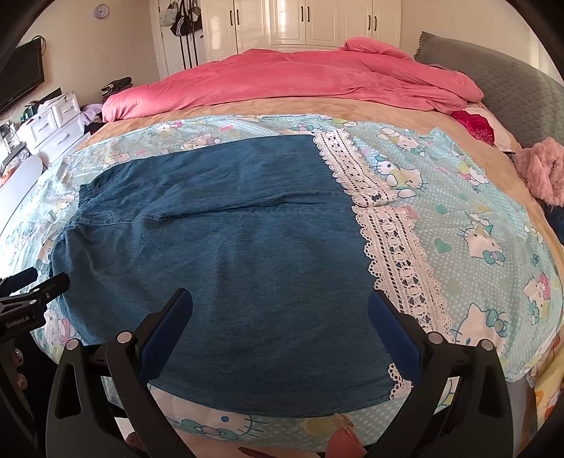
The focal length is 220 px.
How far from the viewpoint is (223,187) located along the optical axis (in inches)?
11.26

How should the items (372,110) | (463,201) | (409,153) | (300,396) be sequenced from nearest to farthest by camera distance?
1. (300,396)
2. (463,201)
3. (409,153)
4. (372,110)

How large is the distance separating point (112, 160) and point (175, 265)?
428 millimetres

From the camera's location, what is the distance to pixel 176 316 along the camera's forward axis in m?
0.086

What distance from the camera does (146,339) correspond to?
62 mm

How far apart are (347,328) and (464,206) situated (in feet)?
0.975

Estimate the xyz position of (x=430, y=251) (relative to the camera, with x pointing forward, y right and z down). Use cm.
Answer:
(20.1, 17.1, 2.1)

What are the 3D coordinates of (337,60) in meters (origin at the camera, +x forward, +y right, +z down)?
(0.783, 0.285, -0.846)

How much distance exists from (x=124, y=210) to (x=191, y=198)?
0.396 feet

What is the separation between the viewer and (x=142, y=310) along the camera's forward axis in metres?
0.161

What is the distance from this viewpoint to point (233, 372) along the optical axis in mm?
134

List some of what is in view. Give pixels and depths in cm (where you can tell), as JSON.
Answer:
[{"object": "grey headboard", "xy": [500, 84]}, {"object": "pink duvet", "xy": [282, 81], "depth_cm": 61.0}]

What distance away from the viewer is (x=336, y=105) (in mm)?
572

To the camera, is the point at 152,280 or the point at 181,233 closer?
the point at 152,280

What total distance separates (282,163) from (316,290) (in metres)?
0.215

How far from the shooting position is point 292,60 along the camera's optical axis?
83.6cm

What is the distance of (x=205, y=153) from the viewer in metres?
0.356

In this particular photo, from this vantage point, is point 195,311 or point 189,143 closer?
point 195,311
